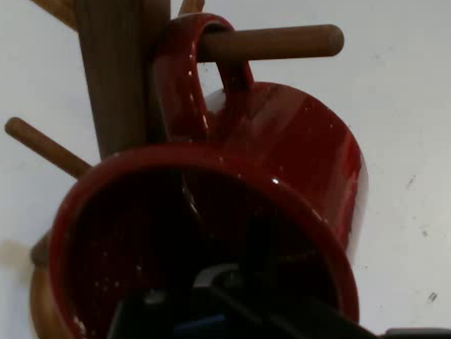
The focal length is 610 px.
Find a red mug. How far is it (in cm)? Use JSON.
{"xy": [261, 148], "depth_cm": 18.6}
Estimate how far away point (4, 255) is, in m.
0.421
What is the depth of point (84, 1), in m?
0.181
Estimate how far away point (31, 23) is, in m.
0.528
